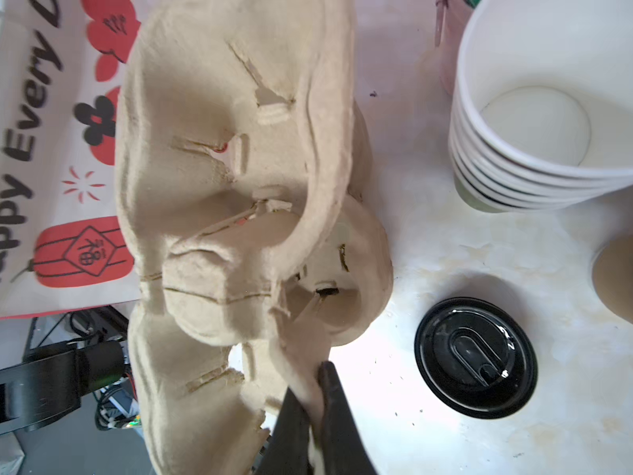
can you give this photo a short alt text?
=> a molded cardboard drink carrier held up over a pale table with stacked white paper cups and a round black lid.
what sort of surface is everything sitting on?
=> a pale, marbled-looking tabletop
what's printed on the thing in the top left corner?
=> it has red and black festive drawings, including a red lantern with a chinese character on it, plus some black lettering.
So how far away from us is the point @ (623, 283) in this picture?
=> I'd say 18.4 centimeters.
